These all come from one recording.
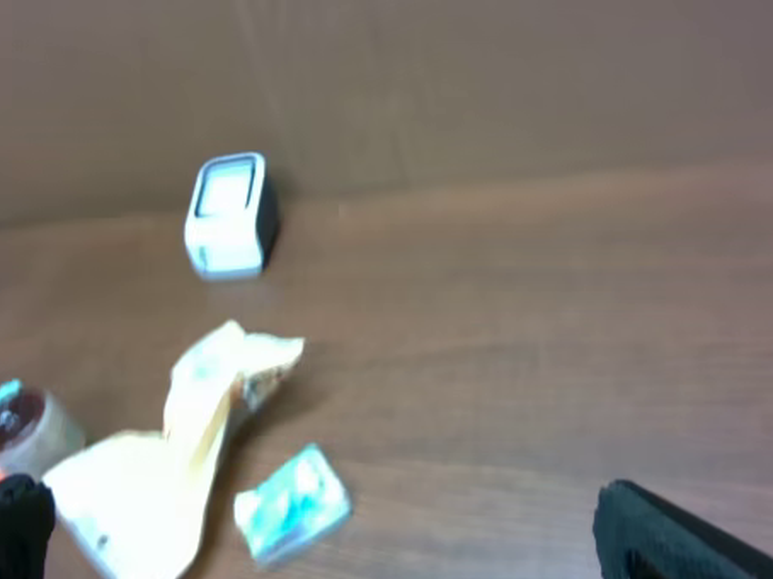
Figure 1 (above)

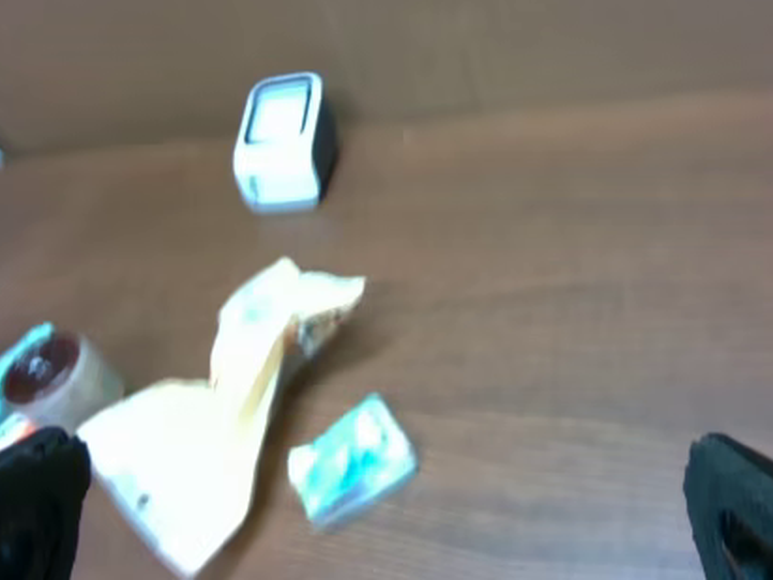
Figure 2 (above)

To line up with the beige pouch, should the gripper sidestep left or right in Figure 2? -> left
